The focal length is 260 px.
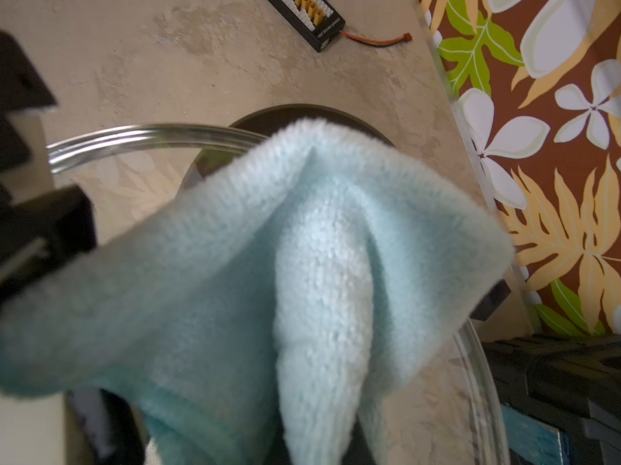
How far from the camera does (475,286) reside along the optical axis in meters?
0.072

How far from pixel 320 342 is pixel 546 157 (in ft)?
1.700

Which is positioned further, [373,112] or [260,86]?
[373,112]

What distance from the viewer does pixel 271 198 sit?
0.200 feet

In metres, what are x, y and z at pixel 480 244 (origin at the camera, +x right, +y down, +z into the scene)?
(0.045, 0.003, 0.067)

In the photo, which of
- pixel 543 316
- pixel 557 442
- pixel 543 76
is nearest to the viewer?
pixel 557 442

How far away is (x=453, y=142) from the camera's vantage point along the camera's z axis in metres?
0.473

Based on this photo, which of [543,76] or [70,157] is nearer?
[70,157]

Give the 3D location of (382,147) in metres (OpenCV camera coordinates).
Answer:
(0.018, -0.020, 0.064)

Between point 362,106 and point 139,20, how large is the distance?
13.80 inches

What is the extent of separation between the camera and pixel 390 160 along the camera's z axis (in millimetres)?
63

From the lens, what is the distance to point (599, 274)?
1.251ft

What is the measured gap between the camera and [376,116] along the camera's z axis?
44.3 centimetres

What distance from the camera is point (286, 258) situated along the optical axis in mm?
71

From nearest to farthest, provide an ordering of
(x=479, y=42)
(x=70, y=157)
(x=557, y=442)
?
(x=70, y=157)
(x=557, y=442)
(x=479, y=42)

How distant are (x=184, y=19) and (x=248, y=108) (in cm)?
15.7

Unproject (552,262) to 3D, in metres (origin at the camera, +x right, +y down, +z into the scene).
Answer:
(0.413, 0.047, 0.437)

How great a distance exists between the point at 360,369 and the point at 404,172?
47mm

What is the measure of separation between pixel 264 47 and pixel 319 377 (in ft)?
1.549

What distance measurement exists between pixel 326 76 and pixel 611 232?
0.468m

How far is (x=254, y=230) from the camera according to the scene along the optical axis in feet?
0.208

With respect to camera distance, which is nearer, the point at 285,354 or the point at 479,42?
the point at 285,354

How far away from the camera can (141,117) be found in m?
0.361
